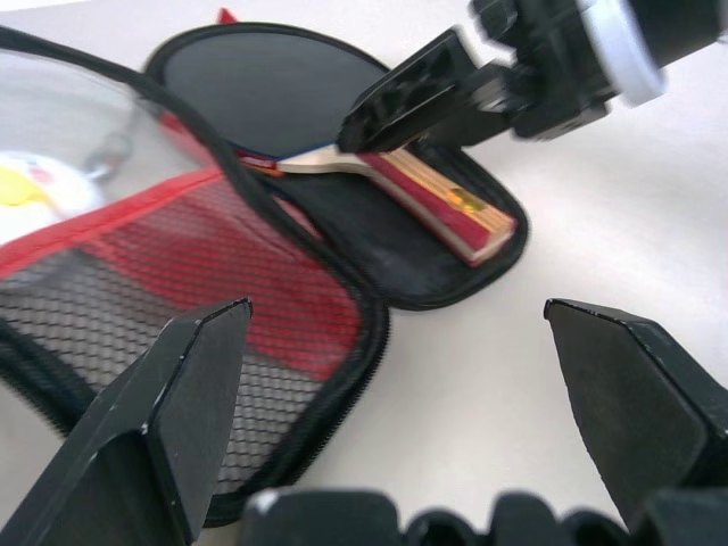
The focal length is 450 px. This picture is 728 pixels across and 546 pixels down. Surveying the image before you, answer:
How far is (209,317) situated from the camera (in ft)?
0.267

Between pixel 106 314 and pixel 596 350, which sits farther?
pixel 106 314

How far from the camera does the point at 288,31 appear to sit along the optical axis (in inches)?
13.85

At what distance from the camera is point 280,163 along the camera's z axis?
0.234 meters

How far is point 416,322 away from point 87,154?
18.5cm

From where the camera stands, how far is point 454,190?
23.1 centimetres

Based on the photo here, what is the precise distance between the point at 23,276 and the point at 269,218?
94 mm

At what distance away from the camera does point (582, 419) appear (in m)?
0.089

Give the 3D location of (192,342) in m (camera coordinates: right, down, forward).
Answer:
(-0.028, 0.011, 0.072)

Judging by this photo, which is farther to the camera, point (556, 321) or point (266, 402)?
point (266, 402)

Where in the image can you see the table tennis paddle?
[286, 97]

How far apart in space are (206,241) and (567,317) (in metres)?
0.142

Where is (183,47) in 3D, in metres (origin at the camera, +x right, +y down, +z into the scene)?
(-0.123, -0.155, 0.301)

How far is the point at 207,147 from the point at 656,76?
0.190m

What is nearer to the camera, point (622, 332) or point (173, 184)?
point (622, 332)

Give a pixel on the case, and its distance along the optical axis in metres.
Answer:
(290, 331), 0.176 metres

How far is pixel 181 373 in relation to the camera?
0.066 m

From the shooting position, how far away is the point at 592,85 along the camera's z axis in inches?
5.87

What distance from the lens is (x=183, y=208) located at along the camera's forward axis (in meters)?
0.190

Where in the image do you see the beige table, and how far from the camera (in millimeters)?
[637, 239], 263 millimeters
